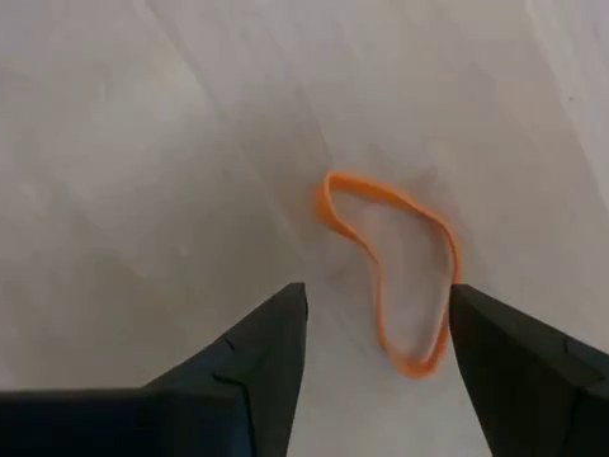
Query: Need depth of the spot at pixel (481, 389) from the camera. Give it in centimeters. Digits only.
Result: 8
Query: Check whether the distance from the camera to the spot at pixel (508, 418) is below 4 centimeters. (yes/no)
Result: No
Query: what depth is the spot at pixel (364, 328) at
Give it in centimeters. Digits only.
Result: 13
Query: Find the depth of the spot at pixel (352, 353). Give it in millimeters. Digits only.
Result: 134
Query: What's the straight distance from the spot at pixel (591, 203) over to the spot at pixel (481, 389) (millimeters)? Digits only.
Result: 94
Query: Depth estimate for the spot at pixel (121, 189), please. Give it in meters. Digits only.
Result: 0.12
